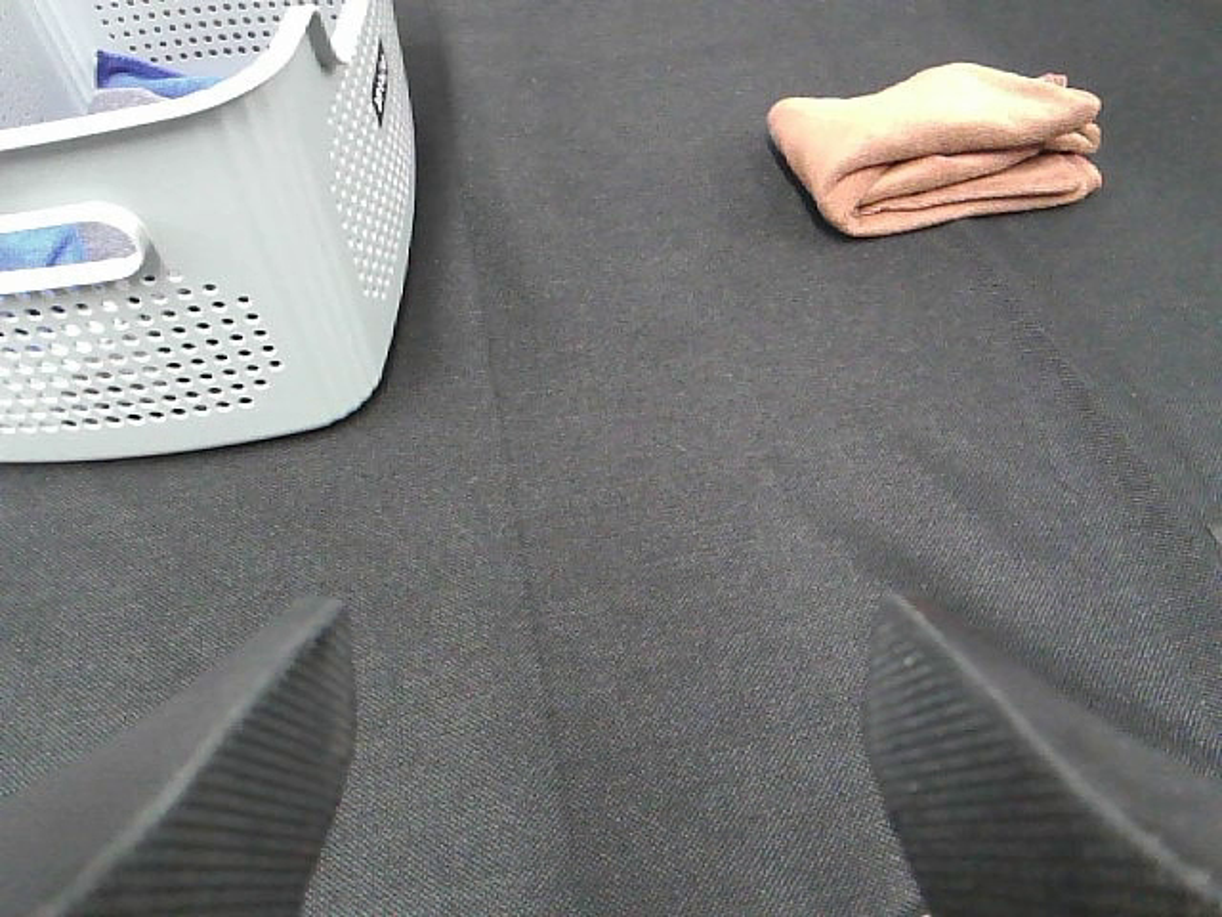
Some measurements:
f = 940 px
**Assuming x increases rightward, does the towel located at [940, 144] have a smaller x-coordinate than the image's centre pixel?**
no

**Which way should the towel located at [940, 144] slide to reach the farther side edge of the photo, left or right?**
left

